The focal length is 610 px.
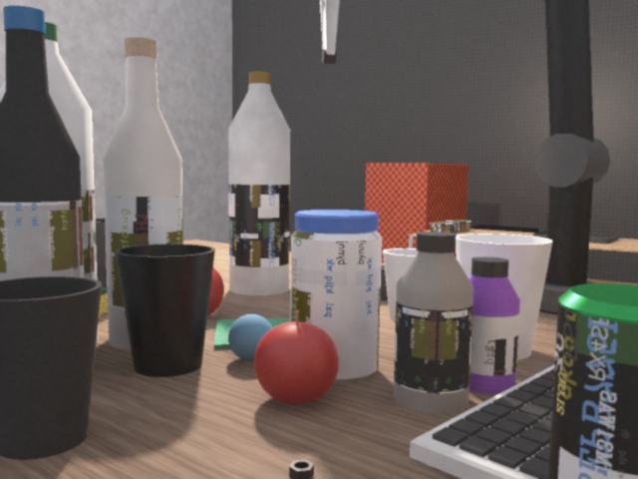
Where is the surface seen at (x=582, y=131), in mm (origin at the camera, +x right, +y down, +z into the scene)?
(323, -132, 744)

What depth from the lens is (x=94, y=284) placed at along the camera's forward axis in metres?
0.409

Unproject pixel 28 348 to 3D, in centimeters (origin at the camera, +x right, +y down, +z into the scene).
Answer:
(-17.0, 6.4, 35.6)

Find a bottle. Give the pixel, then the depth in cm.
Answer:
(35,162), 46.7 cm

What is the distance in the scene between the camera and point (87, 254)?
0.591 meters

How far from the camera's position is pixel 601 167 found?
758mm

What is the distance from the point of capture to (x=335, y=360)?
0.456m

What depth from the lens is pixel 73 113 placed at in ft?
1.853

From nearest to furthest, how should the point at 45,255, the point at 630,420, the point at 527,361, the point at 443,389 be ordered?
the point at 630,420
the point at 443,389
the point at 45,255
the point at 527,361

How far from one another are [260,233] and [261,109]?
17.0 centimetres

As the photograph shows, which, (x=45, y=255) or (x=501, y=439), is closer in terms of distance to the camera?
(x=501, y=439)

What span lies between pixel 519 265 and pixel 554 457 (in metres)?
0.341

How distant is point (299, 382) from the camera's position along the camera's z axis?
0.438 metres

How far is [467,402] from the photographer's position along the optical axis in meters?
0.465

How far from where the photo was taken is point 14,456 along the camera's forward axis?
0.371 m

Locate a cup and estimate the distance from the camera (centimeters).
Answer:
[165,305], 50.5 centimeters

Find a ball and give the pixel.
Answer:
[247,335]

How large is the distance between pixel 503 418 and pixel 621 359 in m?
0.210

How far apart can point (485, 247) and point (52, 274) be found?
0.374 m

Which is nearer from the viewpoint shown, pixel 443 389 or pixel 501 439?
pixel 501 439
